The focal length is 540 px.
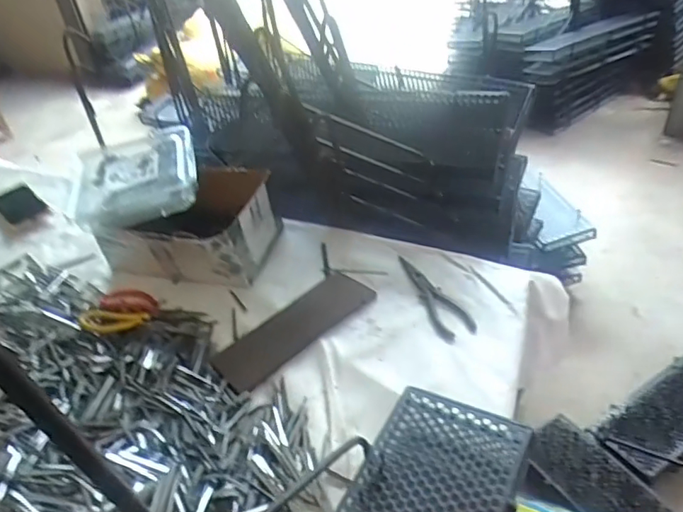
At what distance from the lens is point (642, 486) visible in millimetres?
1033

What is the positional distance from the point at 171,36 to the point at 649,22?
1977mm

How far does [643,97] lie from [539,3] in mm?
658

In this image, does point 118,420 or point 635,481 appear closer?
point 118,420

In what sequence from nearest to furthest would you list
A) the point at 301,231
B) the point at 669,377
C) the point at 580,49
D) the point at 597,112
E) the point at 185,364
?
the point at 185,364 → the point at 301,231 → the point at 669,377 → the point at 580,49 → the point at 597,112

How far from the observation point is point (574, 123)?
2326 millimetres

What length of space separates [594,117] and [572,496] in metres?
1.791

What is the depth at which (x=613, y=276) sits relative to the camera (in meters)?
1.627

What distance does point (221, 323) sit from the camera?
2.730 feet

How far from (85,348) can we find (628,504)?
3.269 ft

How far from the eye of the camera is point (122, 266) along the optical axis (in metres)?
0.954

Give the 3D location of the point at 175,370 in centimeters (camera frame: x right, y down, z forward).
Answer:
(-23.4, 16.1, 75.5)

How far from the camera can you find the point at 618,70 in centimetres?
231.1

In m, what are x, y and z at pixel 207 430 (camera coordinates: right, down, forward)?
(-0.167, 0.218, 0.670)

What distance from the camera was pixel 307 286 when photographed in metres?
0.875

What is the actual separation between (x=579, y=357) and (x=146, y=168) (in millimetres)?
1133

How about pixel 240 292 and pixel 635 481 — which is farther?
pixel 635 481

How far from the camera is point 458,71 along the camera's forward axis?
8.358 ft

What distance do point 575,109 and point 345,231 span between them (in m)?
1.762

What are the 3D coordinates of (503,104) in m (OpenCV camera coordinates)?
(0.270, -0.253, 0.899)

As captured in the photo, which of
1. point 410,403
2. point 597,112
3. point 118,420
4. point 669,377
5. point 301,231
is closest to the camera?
point 410,403

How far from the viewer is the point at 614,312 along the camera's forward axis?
4.890 ft

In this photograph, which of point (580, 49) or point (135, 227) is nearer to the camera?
point (135, 227)
